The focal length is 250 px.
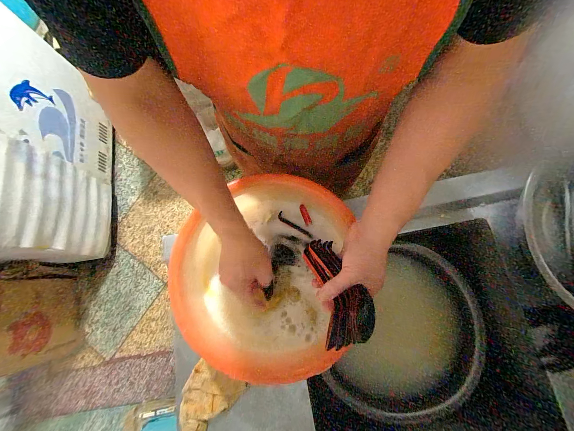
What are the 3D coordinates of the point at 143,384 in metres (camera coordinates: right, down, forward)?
(-0.731, 0.858, 1.265)

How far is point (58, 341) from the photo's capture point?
1.27 metres

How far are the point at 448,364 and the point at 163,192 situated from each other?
151.0 centimetres

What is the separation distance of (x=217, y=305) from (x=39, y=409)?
63.30 inches

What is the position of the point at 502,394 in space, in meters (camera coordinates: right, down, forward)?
(0.455, 0.376, 0.526)

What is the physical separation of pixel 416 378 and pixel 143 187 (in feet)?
5.12

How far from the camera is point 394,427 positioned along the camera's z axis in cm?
61.5

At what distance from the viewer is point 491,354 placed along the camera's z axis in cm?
55.8

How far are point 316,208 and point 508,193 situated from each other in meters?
0.42

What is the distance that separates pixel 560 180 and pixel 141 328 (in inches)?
67.14

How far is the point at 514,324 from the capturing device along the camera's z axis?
0.53 meters

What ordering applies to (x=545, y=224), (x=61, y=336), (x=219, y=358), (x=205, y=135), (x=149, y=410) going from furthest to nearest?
(x=61, y=336)
(x=149, y=410)
(x=545, y=224)
(x=219, y=358)
(x=205, y=135)

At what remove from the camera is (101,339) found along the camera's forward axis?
1.33 meters

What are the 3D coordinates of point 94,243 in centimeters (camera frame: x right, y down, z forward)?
(-100.9, 14.5, 130.6)

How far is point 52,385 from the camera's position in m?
1.30

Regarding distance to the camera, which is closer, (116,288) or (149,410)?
(149,410)

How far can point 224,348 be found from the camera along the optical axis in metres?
0.46

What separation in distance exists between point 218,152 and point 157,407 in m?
0.92

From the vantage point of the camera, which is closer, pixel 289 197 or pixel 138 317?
pixel 289 197

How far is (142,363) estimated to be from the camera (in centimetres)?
128.6

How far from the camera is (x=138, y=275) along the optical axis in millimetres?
1377

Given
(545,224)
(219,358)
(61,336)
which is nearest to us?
(219,358)

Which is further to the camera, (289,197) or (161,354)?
(161,354)
